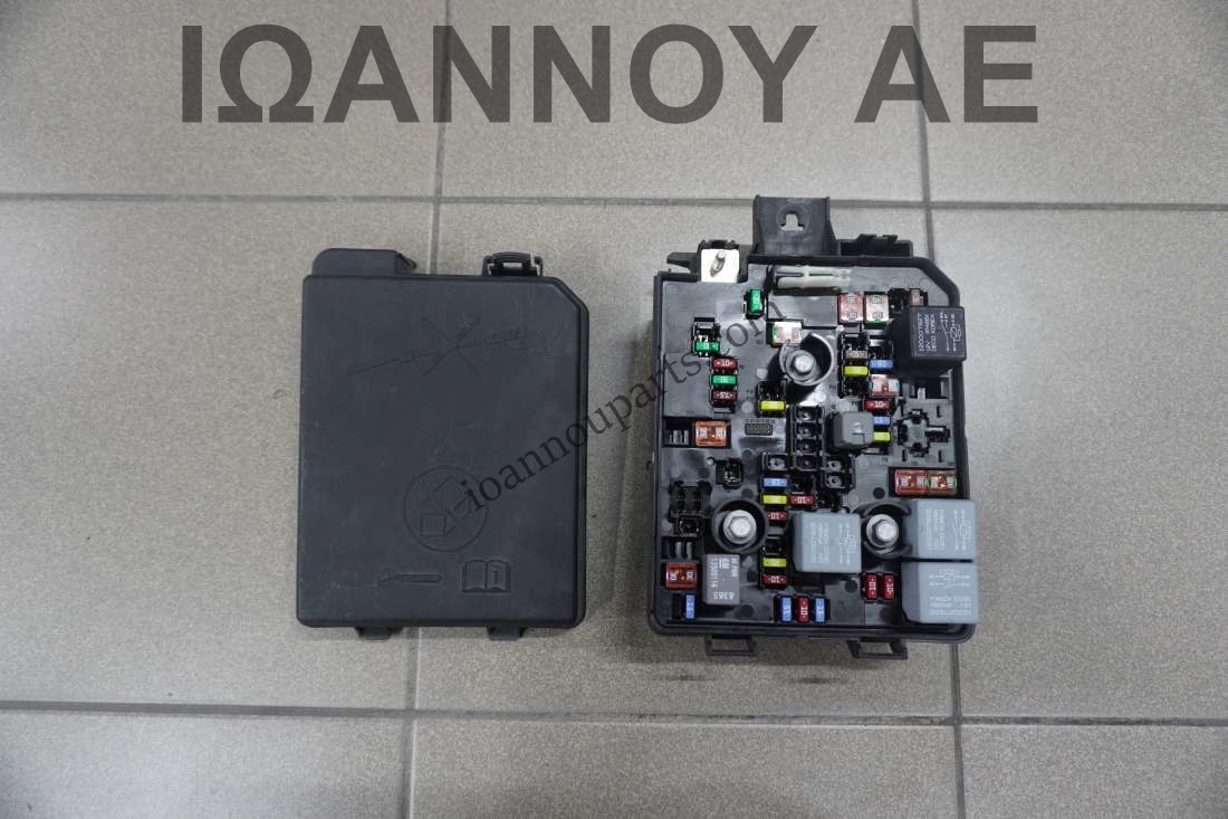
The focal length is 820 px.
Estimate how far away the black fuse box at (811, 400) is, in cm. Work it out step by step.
Edge pixels: (811, 198), (811, 636)
Physical size ≈ 23.1 cm
Apparent size = 636 - 198 = 438 px
Distance from the camera = focal length × physical size / apparent size = 820 × 23.1 / 438 = 43.2 cm
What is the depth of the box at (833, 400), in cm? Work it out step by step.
Edge pixels: (812, 196), (812, 636)
Physical size ≈ 23.2 cm
Apparent size = 636 - 196 = 440 px
Distance from the camera = focal length × physical size / apparent size = 820 × 23.2 / 440 = 43.2 cm
